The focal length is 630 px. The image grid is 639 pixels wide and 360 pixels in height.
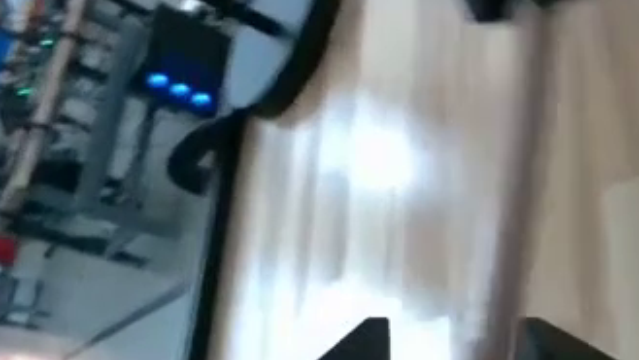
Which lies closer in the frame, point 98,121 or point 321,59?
point 321,59

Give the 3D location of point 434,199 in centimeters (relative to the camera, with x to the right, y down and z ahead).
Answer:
(6.1, 1.0, 33.1)

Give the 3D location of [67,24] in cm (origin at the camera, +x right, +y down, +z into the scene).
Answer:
(-140.5, -86.5, 386.9)

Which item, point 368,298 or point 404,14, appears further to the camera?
point 404,14

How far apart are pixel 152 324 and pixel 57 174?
3.256 ft

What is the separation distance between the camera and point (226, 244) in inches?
22.54

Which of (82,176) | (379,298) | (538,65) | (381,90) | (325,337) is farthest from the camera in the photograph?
(82,176)

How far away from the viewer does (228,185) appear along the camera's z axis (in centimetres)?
60.0

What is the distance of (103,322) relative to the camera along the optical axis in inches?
168.97

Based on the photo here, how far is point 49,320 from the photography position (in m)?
4.216

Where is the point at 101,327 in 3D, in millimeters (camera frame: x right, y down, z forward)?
(-1415, 979, 4281)

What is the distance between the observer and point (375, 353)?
86 mm

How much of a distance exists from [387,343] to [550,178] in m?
0.194

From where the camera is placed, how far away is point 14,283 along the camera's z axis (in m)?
4.176

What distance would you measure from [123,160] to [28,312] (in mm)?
1190

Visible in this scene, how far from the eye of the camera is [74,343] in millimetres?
4223

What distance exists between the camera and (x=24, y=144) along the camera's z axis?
11.616 ft

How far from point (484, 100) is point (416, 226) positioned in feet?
0.248

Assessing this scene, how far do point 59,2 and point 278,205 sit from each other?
3.948 meters

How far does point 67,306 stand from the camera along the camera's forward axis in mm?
4265

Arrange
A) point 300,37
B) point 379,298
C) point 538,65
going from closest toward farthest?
point 538,65, point 379,298, point 300,37

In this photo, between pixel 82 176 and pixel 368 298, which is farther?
pixel 82 176

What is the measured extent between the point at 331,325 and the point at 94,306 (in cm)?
427.3
